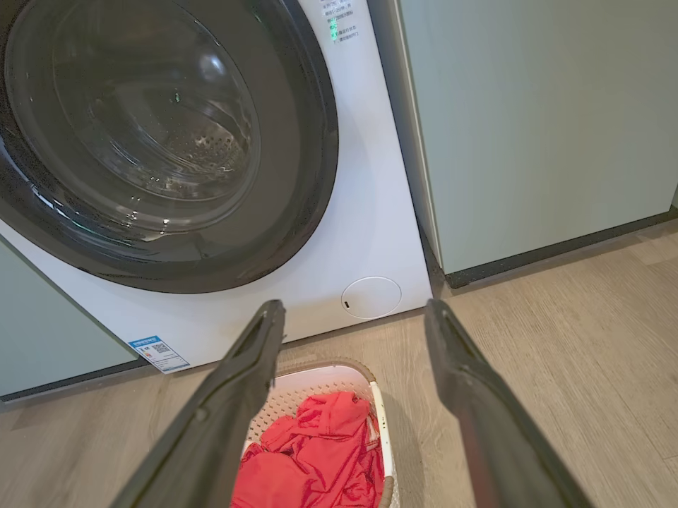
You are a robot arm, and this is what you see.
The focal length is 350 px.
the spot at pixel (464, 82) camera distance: 435 millimetres
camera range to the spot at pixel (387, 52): 426 millimetres
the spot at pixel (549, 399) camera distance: 498 millimetres
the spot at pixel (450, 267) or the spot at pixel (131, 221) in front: the spot at pixel (131, 221)
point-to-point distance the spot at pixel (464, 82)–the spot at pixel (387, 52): 105 millimetres
